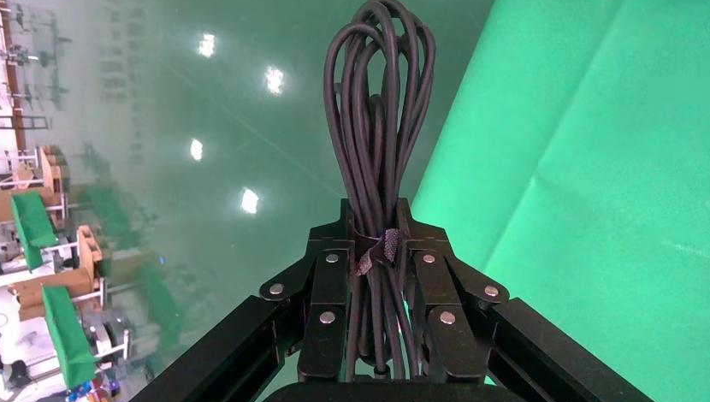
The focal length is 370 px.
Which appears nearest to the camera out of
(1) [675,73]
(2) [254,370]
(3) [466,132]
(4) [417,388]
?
(4) [417,388]

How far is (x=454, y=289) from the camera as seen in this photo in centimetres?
10.5

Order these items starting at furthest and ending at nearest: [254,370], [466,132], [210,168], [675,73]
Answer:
[210,168] > [466,132] > [675,73] > [254,370]

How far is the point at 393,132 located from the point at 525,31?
27.2 centimetres

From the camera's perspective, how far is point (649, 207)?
0.990ft

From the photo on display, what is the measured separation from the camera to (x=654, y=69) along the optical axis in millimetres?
285

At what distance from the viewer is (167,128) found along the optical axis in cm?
96.8

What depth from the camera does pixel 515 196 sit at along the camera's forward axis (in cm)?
37.2

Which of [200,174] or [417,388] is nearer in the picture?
[417,388]

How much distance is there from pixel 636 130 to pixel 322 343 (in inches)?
12.99

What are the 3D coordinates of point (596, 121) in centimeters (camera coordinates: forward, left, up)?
(31.6, -20.6, 6.7)

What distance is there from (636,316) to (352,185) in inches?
12.53

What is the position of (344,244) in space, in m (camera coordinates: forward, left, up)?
(0.134, 0.004, -0.016)

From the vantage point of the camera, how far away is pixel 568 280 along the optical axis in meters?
0.353

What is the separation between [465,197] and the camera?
407 millimetres

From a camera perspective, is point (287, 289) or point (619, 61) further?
point (619, 61)

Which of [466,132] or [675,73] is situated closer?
[675,73]

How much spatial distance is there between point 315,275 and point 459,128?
1.072ft

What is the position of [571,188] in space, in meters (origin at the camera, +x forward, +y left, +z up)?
(0.338, -0.198, 0.011)

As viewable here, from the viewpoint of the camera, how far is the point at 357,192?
15.1cm

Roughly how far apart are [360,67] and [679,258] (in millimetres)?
315

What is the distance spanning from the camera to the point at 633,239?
0.313 meters

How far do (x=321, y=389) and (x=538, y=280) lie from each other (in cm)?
36.1
